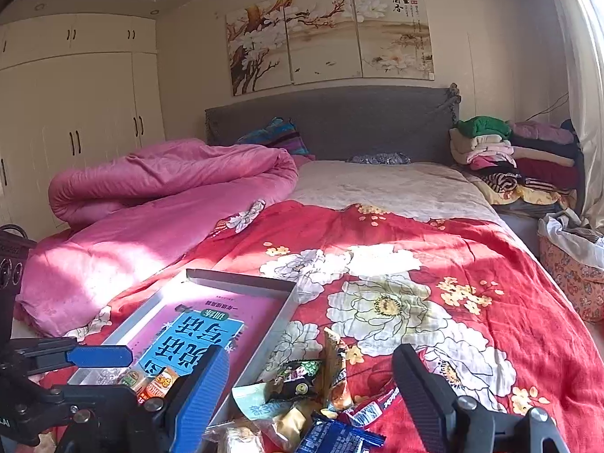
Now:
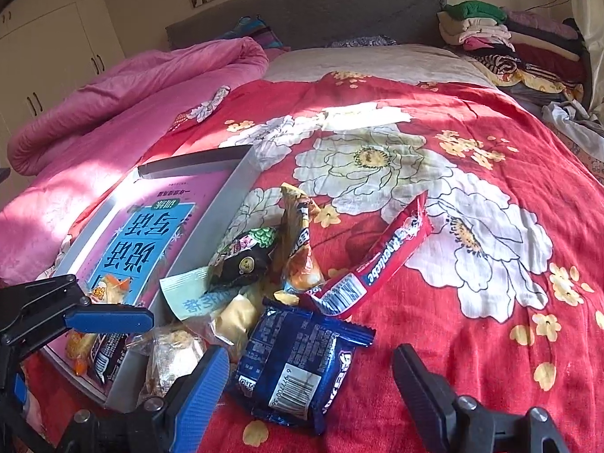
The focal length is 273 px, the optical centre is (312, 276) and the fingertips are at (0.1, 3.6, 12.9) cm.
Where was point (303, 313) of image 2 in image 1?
[339, 424]
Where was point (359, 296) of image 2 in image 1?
[377, 416]
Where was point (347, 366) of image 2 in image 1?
out of view
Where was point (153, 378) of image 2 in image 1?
out of view
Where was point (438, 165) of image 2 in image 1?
[437, 317]
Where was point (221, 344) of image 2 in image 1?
[279, 440]
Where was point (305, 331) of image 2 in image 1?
[342, 436]
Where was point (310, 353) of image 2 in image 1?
[345, 449]
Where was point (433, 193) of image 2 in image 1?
[431, 342]
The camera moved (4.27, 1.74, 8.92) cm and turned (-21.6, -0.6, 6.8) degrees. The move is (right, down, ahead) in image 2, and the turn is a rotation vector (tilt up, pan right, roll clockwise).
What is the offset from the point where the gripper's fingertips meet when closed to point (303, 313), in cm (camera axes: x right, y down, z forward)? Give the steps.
Same point in image 1: (339, 424)
Lens distortion: too large to triangulate
Estimated depth ≈ 15.6 cm
Right of the camera = (x - centre x) · depth / focal length = (303 - 312) · 15.6 / 273 = -0.5 cm
Down from the camera = (y - centre y) · depth / focal length = (313 - 276) · 15.6 / 273 = 2.1 cm
Offset = (right, down, depth) - fingertips = (-0.5, 2.1, 15.6) - (0.1, 3.6, 12.9) = (-0.6, -1.5, 2.7) cm
Would closing now pinch that exact spot? no
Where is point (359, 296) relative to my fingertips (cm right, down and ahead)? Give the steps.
Same point in image 1: (377, 416)
Lens distortion: too large to triangulate
Estimated depth ≈ 15.4 cm
Right of the camera = (x - centre x) · depth / focal length = (359 - 312) · 15.4 / 273 = 2.7 cm
Down from the camera = (y - centre y) · depth / focal length = (296 - 276) · 15.4 / 273 = 1.1 cm
Offset = (right, down, depth) - fingertips = (2.7, 1.1, 15.4) - (0.1, 3.6, 12.9) = (2.6, -2.5, 2.5) cm
Would closing now pinch that exact spot? no
